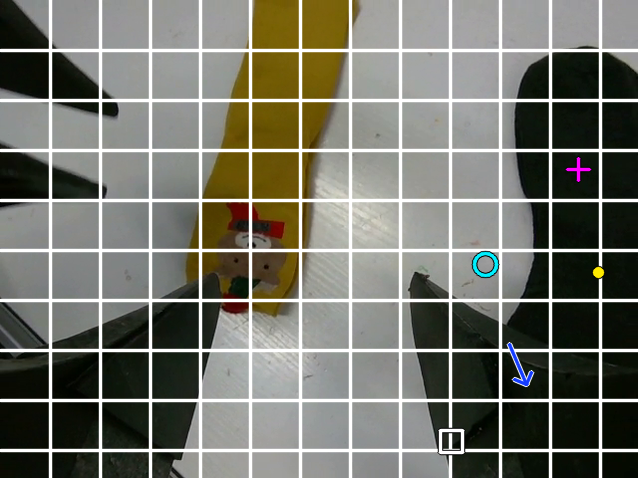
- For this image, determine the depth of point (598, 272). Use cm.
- 23.8cm
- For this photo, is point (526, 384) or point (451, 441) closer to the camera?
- point (526, 384)
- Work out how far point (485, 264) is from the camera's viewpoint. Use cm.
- 25.9cm
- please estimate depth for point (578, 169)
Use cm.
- 25.2cm
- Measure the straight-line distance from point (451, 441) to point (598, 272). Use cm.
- 19.4cm
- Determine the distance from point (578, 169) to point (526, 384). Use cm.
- 24.1cm
